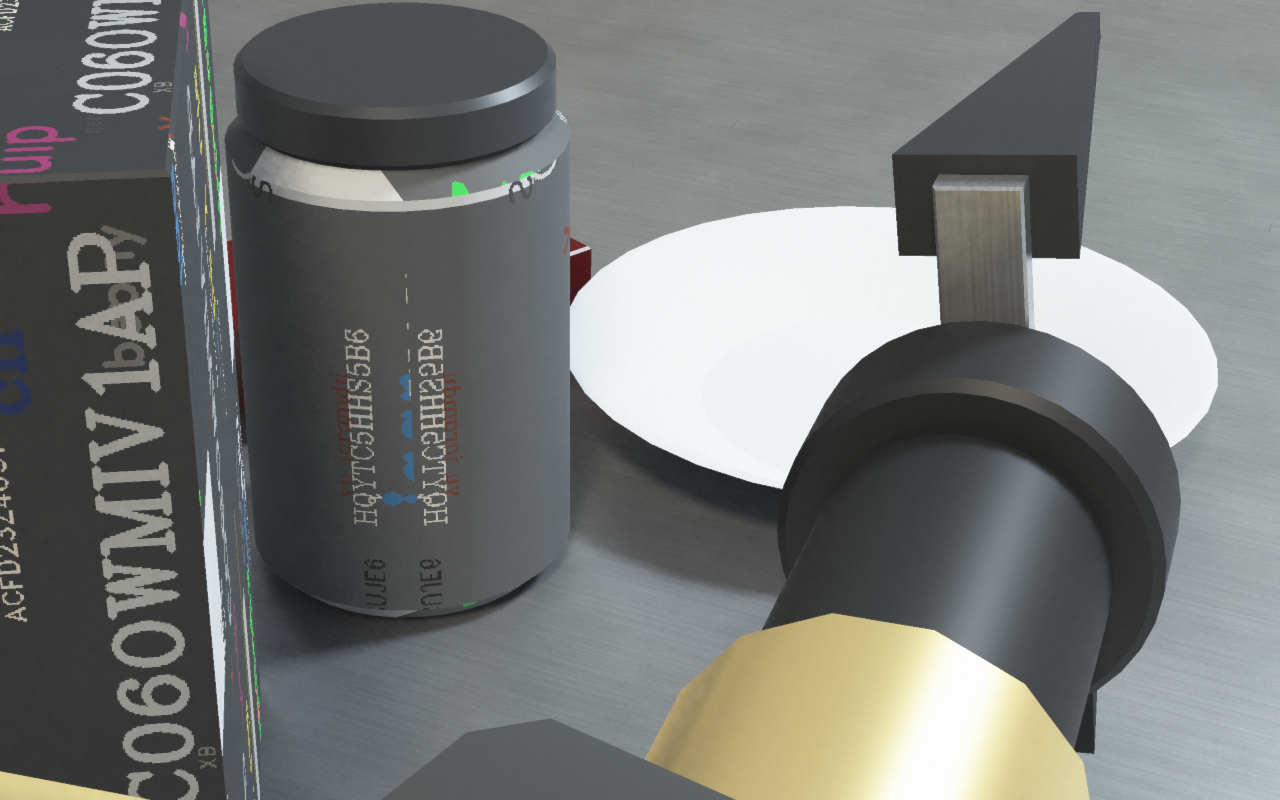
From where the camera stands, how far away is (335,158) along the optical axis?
509mm

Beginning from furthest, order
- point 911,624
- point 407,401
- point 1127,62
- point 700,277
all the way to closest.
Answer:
point 1127,62, point 700,277, point 407,401, point 911,624

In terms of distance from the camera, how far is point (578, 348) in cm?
64.7

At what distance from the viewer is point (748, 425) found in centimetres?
64.9

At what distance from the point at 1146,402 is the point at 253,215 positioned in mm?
260

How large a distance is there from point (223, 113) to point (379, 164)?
37.1cm

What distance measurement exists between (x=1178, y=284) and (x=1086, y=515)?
41.8 cm

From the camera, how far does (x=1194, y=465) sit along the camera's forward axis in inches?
25.23

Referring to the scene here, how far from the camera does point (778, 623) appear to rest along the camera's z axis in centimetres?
31.5

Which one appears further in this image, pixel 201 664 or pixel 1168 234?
pixel 1168 234

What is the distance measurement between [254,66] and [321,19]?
0.035 meters

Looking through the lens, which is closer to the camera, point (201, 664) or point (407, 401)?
point (201, 664)

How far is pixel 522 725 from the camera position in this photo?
0.263 m

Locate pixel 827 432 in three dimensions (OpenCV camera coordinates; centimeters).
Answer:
(2.9, 0.5, 35.8)

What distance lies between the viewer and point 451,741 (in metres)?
0.525

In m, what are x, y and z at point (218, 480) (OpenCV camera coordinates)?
(-0.073, 0.014, 0.402)

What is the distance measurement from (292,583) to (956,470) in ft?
0.883

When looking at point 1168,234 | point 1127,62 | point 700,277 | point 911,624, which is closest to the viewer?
point 911,624

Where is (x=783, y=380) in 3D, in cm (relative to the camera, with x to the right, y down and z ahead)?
(4.2, -0.6, 67.3)

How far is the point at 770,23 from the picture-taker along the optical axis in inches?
37.83

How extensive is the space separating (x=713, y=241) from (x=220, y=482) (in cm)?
33.0

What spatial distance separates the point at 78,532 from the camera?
34.5 centimetres

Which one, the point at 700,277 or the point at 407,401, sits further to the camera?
the point at 700,277
